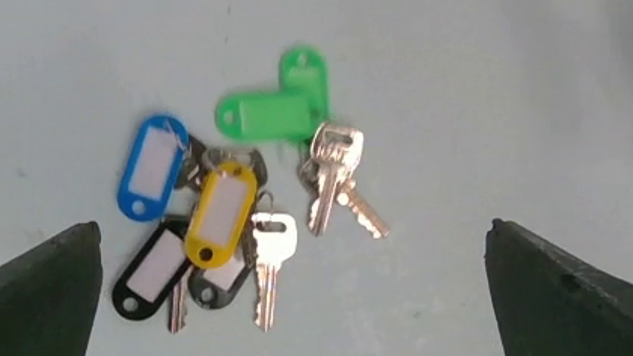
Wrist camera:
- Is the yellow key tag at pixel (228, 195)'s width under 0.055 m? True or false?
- True
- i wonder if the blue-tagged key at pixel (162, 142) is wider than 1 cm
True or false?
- True
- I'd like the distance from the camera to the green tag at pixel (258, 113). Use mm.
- 300 mm
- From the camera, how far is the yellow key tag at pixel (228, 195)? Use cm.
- 29 cm
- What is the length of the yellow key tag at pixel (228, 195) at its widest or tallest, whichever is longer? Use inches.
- 2 in
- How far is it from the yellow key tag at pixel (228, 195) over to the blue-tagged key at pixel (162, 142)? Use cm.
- 4 cm
